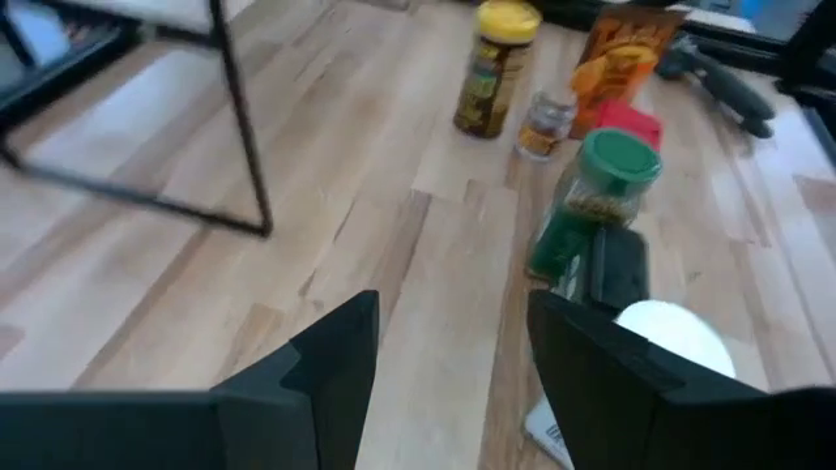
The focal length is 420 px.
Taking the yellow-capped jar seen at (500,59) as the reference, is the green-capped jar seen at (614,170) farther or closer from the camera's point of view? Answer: Closer.
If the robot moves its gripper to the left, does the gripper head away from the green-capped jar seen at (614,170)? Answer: Yes.
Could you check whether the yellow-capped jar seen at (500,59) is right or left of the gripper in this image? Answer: Right.
